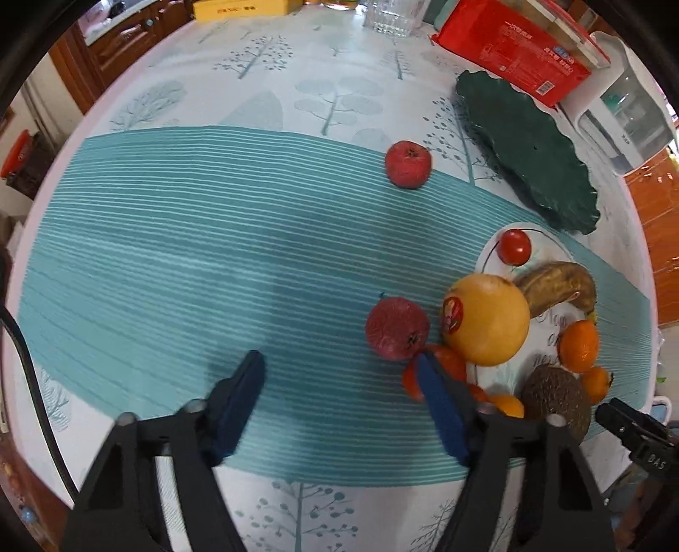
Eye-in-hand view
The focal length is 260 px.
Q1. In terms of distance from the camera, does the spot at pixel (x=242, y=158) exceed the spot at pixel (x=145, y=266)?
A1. yes

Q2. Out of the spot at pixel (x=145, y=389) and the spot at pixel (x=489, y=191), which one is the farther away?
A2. the spot at pixel (x=489, y=191)

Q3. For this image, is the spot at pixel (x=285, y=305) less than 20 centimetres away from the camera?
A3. yes

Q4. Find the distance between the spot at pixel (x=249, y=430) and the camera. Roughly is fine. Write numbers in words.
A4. twelve centimetres

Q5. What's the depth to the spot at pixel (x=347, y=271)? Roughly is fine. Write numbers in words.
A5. fifteen centimetres

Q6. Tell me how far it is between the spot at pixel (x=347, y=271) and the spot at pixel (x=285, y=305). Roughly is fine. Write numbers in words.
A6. four centimetres

